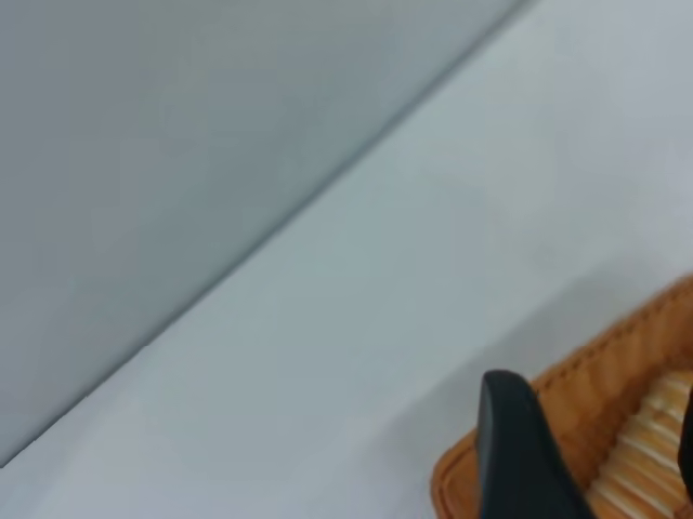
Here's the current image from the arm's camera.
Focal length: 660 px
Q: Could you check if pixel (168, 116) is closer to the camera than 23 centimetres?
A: No
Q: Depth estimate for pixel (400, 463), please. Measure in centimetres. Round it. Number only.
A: 62
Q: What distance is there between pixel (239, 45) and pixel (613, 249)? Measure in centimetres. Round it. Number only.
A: 39
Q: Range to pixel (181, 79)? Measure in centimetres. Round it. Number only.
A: 55
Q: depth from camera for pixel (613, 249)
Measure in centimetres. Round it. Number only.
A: 64
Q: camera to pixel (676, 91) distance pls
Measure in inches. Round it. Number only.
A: 27
